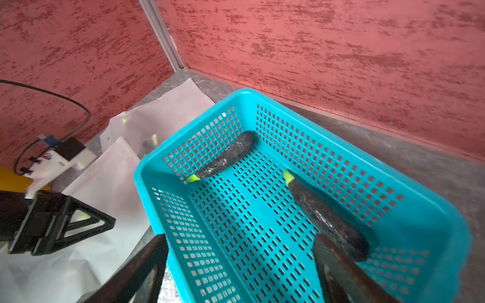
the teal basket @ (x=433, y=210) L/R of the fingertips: right
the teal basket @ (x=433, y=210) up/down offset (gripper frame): down 4.5 centimeters
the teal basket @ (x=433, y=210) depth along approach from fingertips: 7.0 centimeters
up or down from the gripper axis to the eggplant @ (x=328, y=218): down
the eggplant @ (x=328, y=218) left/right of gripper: right
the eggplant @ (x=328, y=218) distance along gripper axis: 11.7 centimeters
